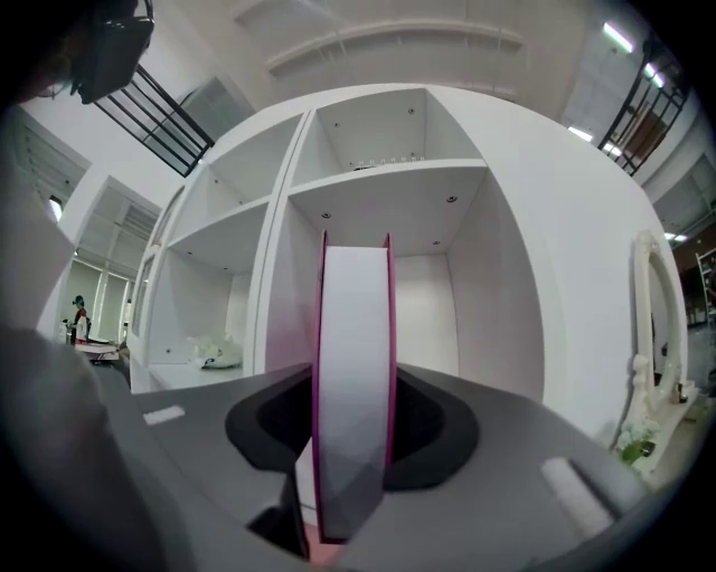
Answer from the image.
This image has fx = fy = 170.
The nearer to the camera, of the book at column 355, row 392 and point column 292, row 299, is the book at column 355, row 392.
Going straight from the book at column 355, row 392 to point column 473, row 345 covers 254 mm.
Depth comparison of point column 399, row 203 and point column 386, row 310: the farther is point column 399, row 203.
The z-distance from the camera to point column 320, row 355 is 85 mm.
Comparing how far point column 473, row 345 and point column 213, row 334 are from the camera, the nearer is point column 473, row 345.
